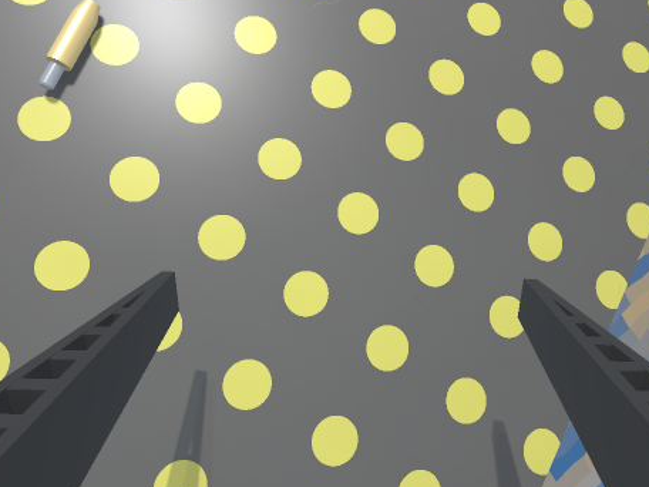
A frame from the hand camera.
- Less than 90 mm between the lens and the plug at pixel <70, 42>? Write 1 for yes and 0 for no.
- 0
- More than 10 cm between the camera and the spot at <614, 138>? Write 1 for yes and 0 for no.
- 1
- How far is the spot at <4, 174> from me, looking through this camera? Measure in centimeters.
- 18.8 cm
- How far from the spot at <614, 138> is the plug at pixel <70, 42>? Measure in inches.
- 10.4 in
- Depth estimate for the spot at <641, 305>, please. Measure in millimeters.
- 1040 mm
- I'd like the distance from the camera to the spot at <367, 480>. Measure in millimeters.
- 198 mm
